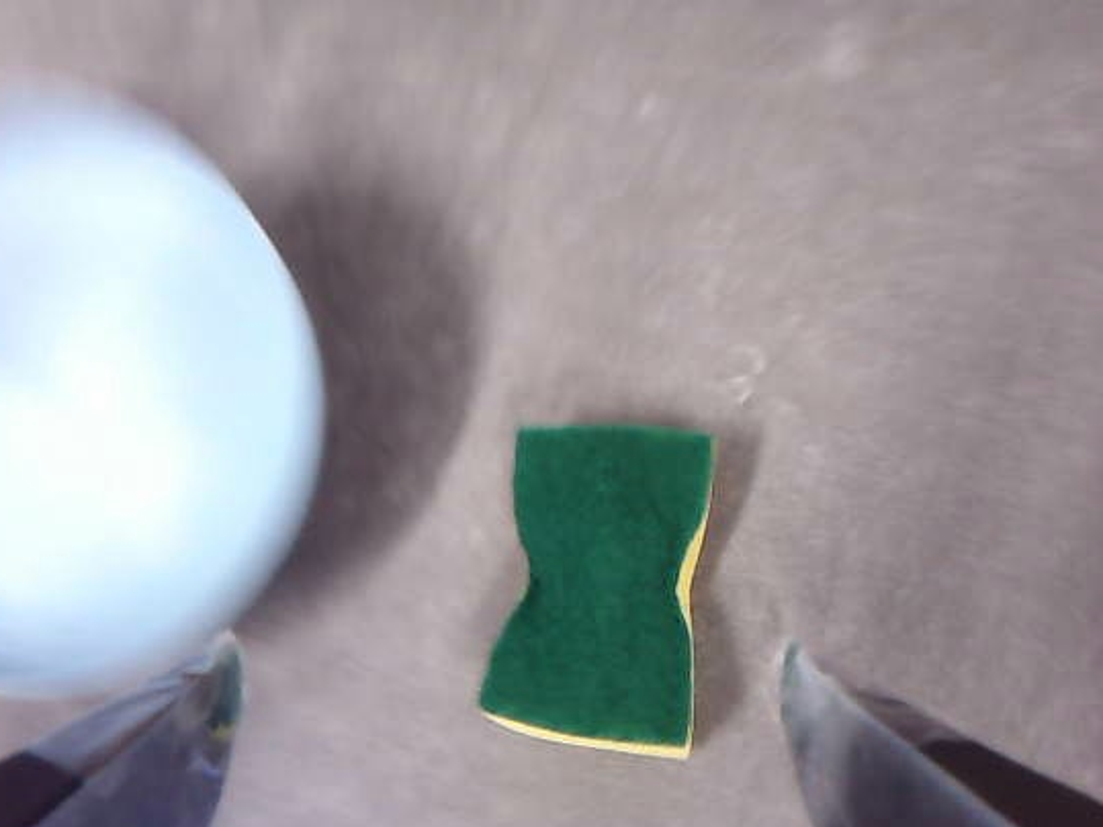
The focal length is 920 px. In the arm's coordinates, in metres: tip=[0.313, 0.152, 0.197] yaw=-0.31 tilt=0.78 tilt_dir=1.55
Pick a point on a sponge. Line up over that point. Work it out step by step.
Sponge: at (590, 670)
Spot straight below the gripper: (659, 769)
Offset right in the picture ≈ -0.016 m
Offset up in the picture ≈ 0.026 m
Picture right, in the arm's axes = (cos(yaw), sin(yaw)) = (cos(-0.31), sin(-0.31)) = (0.952, -0.305)
Picture up, in the arm's axes = (-sin(yaw), cos(yaw)) = (0.305, 0.952)
Move = offset right · picture right + offset up · picture up = -0.016 · (0.952, -0.305) + 0.026 · (0.305, 0.952) = (-0.007, 0.030) m
Target = tip + move = (0.313, 0.152) + (-0.007, 0.030) = (0.306, 0.182) m
Distance to move = √((-0.007)² + 0.030²) = 0.031 m
Already lined up (within 0.02 m)? 0.031 ≥ 0.02, so no
